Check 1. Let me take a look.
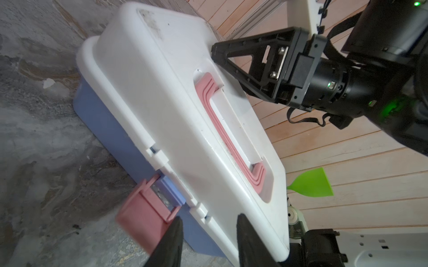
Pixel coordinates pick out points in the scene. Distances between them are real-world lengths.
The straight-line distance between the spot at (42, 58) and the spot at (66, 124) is 2.7 inches.
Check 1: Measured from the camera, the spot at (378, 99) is 7.0 inches away.
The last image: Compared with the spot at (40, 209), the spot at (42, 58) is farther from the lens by 1.3 inches.
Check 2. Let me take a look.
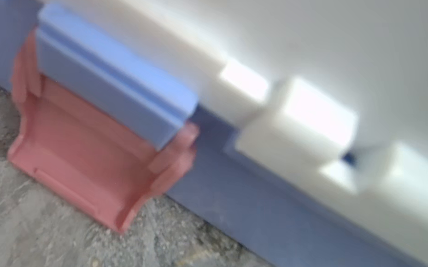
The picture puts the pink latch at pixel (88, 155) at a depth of 3.5 inches.
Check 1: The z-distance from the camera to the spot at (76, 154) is 5.9 inches.
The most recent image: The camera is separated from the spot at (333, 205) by 2.9 inches.
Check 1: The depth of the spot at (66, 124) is 6.0 inches.
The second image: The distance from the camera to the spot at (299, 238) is 4.1 inches.
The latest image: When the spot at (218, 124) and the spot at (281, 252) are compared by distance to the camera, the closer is the spot at (218, 124).
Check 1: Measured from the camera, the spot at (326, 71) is 6.8 inches away.
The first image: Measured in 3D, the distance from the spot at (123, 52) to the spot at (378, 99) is 10.6 inches.
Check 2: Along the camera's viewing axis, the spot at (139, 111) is 2.5 inches out.
